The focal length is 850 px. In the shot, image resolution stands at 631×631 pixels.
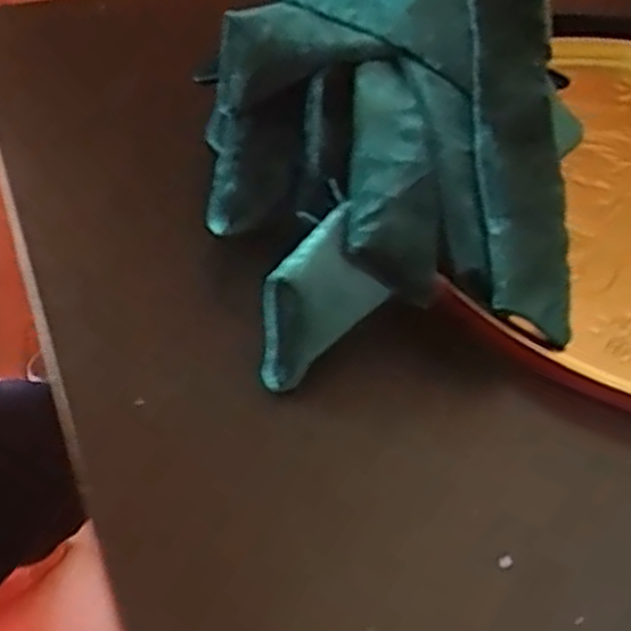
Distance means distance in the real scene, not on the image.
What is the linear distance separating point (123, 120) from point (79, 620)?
2.088 ft

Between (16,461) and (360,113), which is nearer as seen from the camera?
(360,113)

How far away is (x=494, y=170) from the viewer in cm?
36.8

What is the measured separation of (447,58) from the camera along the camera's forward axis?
376mm

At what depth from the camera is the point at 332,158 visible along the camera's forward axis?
37.6cm

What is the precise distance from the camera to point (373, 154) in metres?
0.36

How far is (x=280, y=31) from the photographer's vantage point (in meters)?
0.37

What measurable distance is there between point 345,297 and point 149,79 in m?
0.30

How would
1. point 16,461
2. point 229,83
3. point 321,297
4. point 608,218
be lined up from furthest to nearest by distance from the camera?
point 16,461, point 608,218, point 229,83, point 321,297

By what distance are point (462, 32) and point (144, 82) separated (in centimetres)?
27.5

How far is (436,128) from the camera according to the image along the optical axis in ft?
1.22

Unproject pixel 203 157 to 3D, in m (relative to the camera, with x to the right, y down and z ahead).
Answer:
(-0.081, -0.112, 0.598)

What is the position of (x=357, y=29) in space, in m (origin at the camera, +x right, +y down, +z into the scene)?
(0.017, -0.126, 0.376)

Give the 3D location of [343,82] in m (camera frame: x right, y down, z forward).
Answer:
(0.011, -0.102, 0.373)

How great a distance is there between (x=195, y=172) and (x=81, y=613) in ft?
2.02

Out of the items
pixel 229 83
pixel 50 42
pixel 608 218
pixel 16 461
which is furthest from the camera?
pixel 16 461

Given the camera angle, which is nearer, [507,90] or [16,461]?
[507,90]

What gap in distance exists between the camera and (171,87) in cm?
56.8

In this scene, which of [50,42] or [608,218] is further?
[50,42]

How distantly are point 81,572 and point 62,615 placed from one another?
5.4 centimetres

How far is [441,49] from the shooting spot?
0.38m

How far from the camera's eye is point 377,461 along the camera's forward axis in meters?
0.66

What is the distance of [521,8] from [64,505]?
0.51 metres
